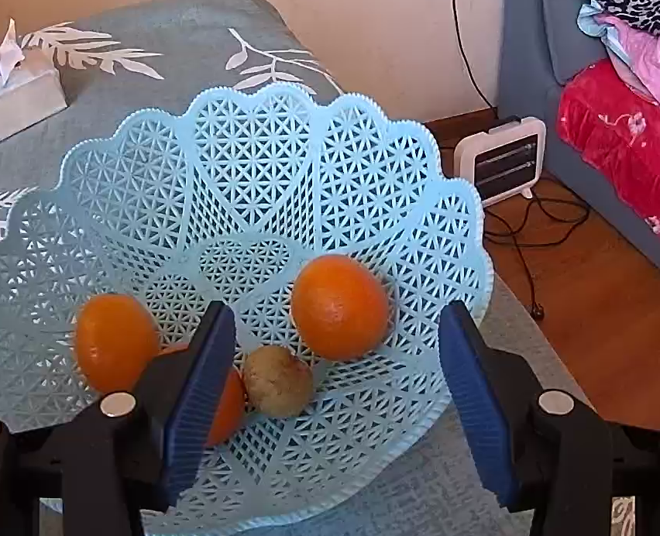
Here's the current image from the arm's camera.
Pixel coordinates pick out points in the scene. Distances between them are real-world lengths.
The straight-line distance between the spot at pixel (277, 36) and the spot at pixel (452, 327) is 17.0 in.
The actual distance between the spot at pixel (254, 208) and the spot at pixel (642, 78) is close to 46.9 in.
The spot at pixel (207, 350) has a depth from the camera of 3.9 in.
The spot at pixel (452, 327) is at a depth of 4.3 in.
From the camera's viewpoint, the farther of the spot at pixel (254, 208) and the spot at pixel (53, 332) is the spot at pixel (254, 208).
The 3D distance between the spot at pixel (53, 332) and the spot at pixel (549, 383) comes to 8.7 in.
From the lens, the spot at pixel (642, 78) is about 38.1 in away.
